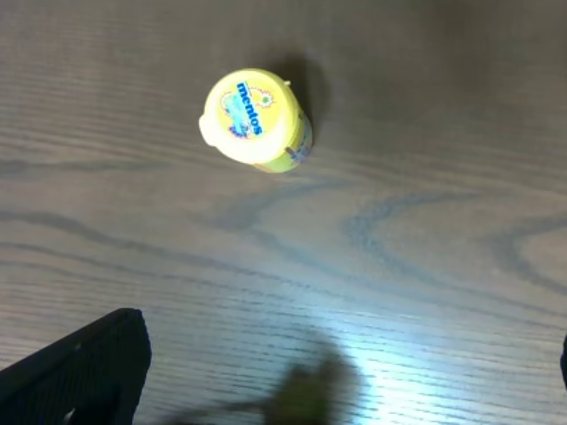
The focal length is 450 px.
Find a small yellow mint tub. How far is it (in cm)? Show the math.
Pixel: (254, 120)
Opposite edges: (245, 162), (276, 75)
Size in pixels = √((276 - 245)² + (162 - 75)²) = 92 px
Real size ≈ 5.4 cm
Distance from the camera = focal length × real size / size in pixels = 450 × 5.4 / 92 = 26.4 cm
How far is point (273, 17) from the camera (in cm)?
36.5
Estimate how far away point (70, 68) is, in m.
0.37
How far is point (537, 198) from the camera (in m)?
0.34
